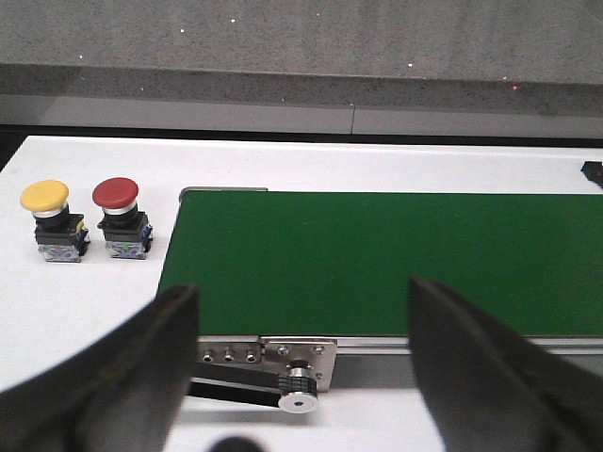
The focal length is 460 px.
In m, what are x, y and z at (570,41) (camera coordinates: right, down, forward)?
(0.355, -0.216, 0.616)

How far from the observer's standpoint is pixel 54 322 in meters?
0.392

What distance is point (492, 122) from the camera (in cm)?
60.0

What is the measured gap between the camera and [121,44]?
1.887 ft

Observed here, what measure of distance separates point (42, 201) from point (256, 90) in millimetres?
266

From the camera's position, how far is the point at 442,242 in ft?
1.256

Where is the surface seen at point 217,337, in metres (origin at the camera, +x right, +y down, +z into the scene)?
(-0.057, 0.088, 0.309)

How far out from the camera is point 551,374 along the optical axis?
7.3cm

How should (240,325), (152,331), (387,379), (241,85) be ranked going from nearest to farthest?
(152,331) → (240,325) → (387,379) → (241,85)

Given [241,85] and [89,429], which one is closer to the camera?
[89,429]

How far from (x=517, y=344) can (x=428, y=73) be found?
1.663ft

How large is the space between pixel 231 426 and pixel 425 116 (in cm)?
42.8

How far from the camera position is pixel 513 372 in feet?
0.245

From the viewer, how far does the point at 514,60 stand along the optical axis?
56.8 cm

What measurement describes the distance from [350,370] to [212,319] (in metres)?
0.115

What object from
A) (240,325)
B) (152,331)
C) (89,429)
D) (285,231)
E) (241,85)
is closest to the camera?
(89,429)

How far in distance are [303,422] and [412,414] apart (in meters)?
0.080

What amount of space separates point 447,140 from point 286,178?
0.227 meters

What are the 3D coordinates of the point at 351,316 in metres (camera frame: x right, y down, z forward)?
(0.035, 0.079, 0.326)

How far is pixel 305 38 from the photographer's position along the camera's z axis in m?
0.609

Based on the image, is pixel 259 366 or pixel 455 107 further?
pixel 455 107

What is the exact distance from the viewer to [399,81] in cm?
54.4

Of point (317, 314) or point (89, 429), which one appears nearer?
point (89, 429)
